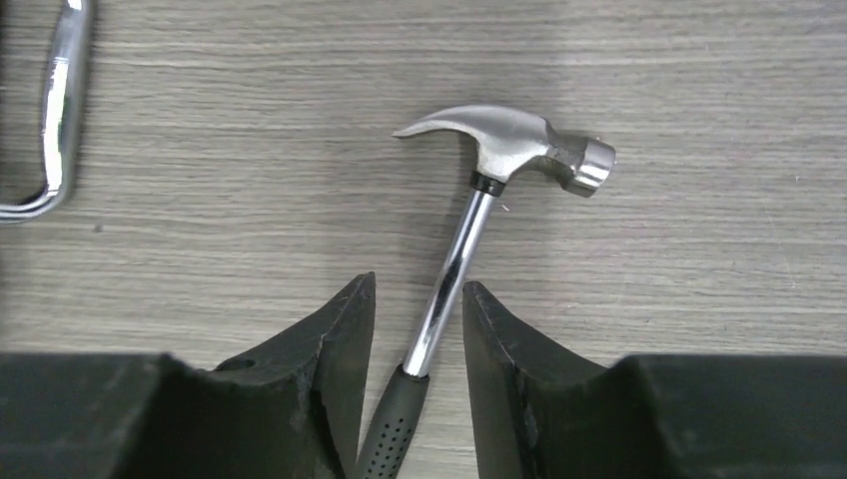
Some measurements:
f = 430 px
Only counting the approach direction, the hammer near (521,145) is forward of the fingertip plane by 3.6 centimeters.
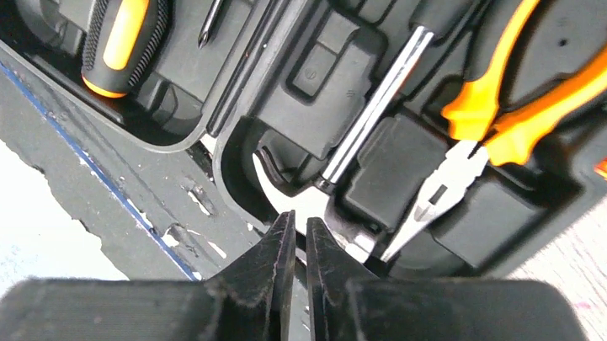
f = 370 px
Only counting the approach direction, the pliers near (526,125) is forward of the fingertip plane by 2.9 centimeters.
